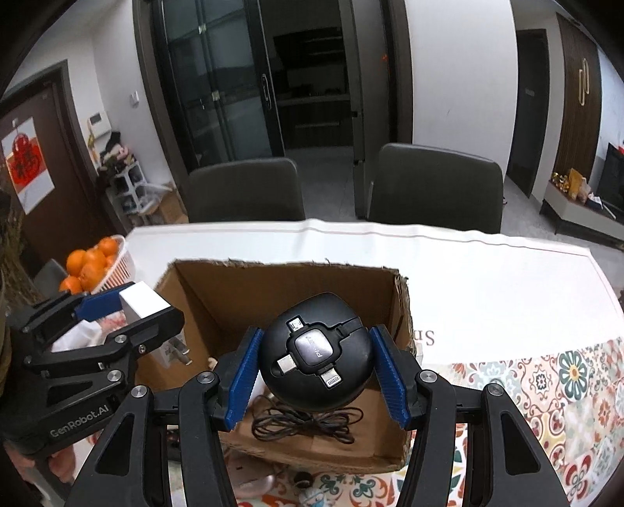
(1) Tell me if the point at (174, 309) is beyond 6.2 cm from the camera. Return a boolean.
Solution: true
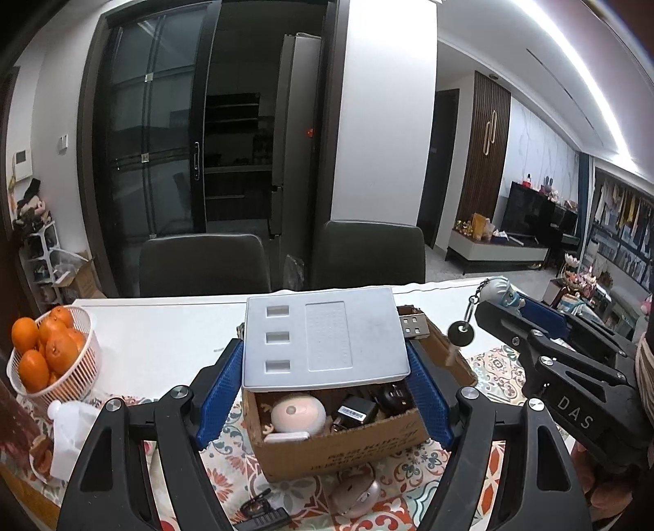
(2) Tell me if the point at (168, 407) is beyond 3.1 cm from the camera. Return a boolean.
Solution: true
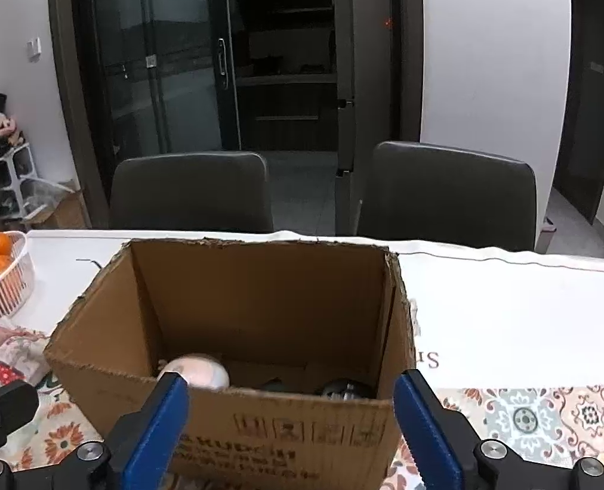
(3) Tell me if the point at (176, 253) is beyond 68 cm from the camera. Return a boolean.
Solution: false
